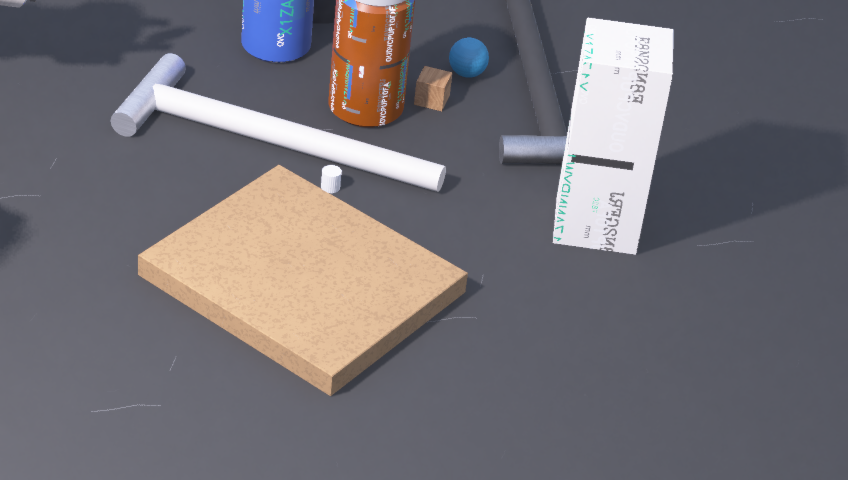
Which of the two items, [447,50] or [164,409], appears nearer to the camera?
[164,409]

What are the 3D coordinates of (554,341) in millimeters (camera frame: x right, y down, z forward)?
(112, 87, 1752)

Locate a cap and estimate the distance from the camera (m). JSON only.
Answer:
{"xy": [331, 179], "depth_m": 1.873}

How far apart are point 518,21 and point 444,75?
14.1 centimetres

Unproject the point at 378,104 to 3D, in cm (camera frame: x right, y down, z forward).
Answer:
(-4.3, -12.9, 194.6)

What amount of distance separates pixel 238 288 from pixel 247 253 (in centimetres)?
4.7

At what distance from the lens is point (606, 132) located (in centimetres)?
177.3

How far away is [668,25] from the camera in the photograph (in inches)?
85.04

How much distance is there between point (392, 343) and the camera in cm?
172.0

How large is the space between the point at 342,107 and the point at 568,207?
26.2 cm

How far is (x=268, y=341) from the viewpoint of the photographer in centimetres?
169.2

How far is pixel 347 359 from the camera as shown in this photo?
167.5 centimetres

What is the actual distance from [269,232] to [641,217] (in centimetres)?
33.2

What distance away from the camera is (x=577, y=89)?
1.777 metres

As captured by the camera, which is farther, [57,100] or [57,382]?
[57,100]

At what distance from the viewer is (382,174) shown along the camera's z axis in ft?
6.232

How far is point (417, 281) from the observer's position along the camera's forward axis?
1.760 meters
